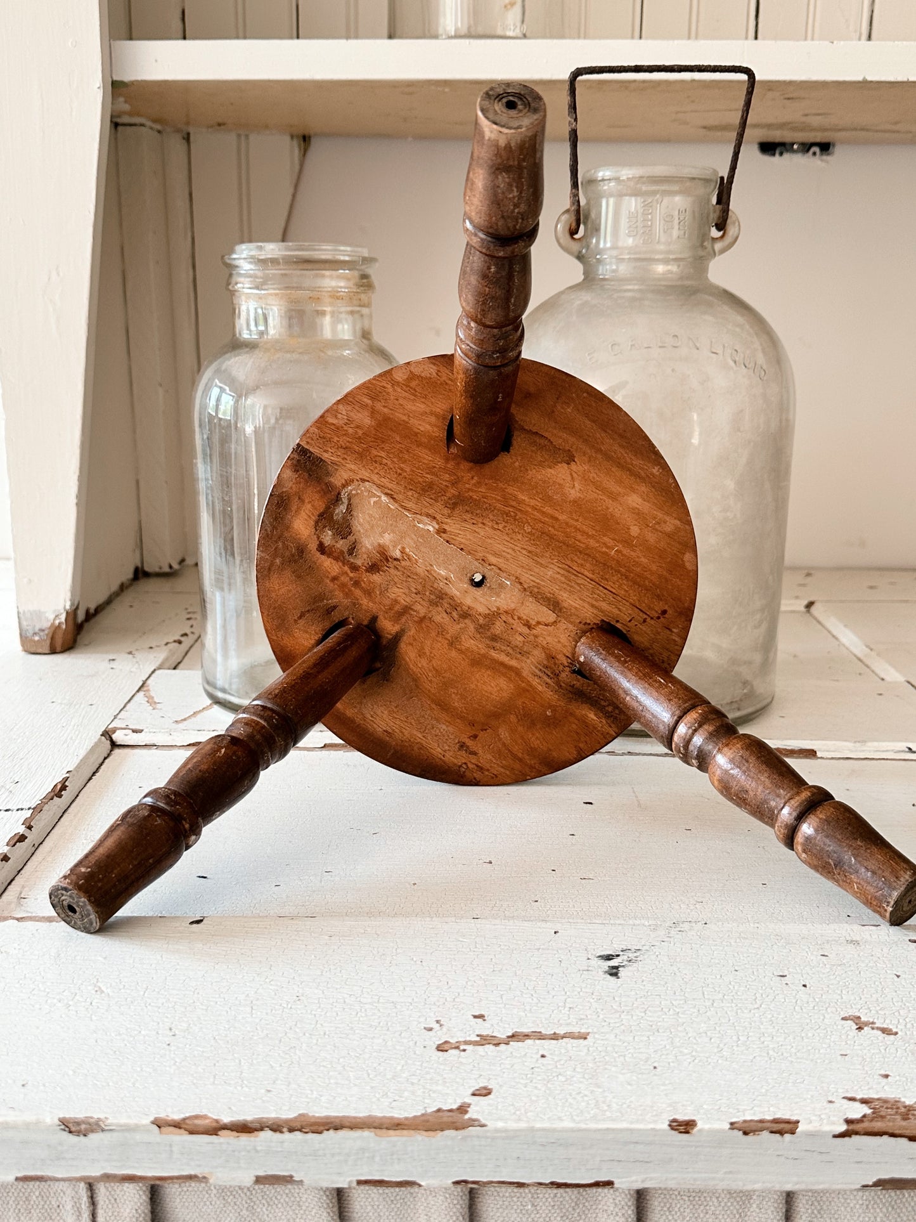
[INFO] range to the glass jug handle loop at pixel (657, 71): 35.4 inches
[INFO] distance camera to the round wooden stool seat: 31.8 inches
[INFO] spatial distance the spot at (793, 952) to the large glass jug at pixel (686, 401): 13.3 inches
[INFO] measured depth of the large glass jug at pixel (686, 401): 36.7 inches
